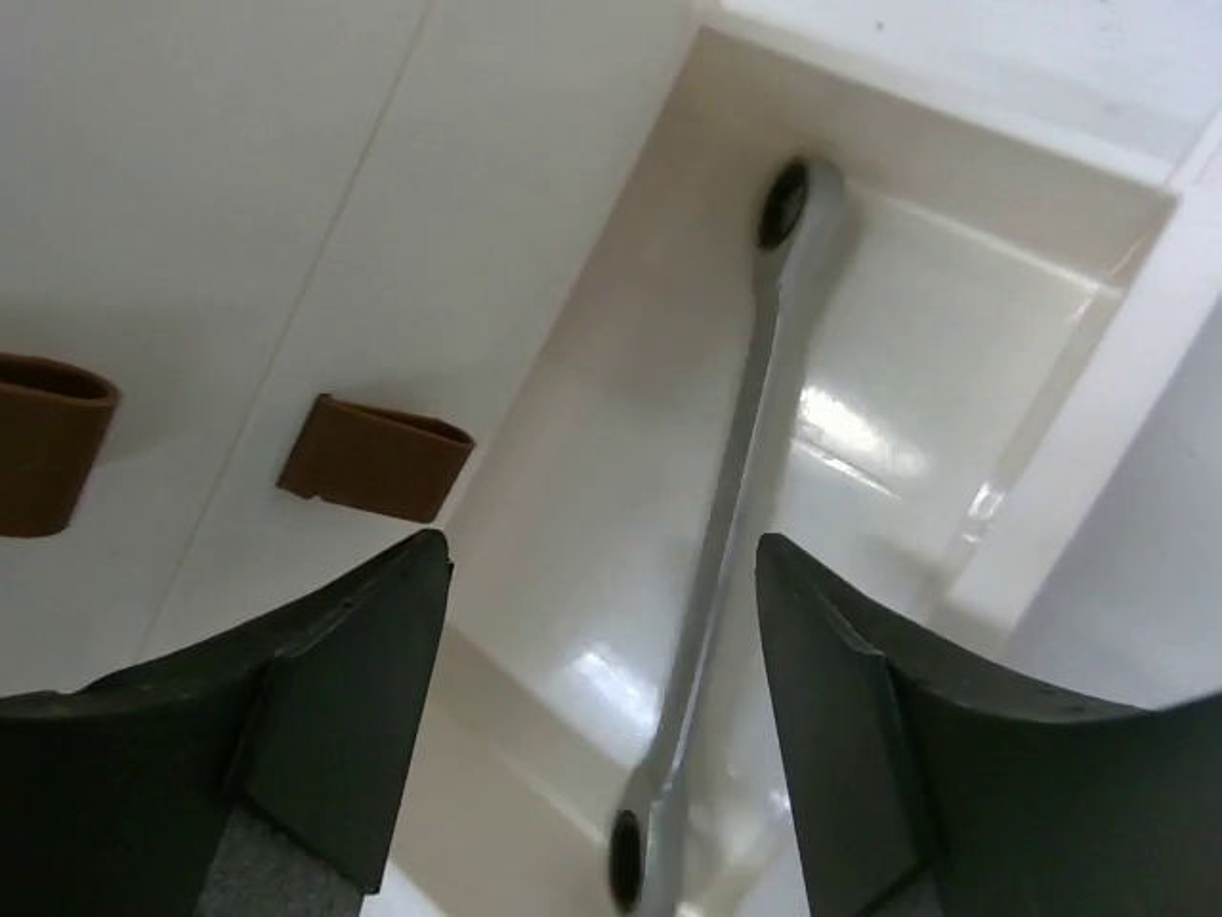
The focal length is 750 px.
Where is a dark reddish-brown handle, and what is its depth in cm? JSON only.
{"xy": [375, 459], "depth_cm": 14.9}
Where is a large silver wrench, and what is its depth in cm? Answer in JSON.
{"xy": [804, 209], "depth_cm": 22.4}
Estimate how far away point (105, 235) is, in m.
0.092
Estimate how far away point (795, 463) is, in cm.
24.0
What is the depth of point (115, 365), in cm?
10.2
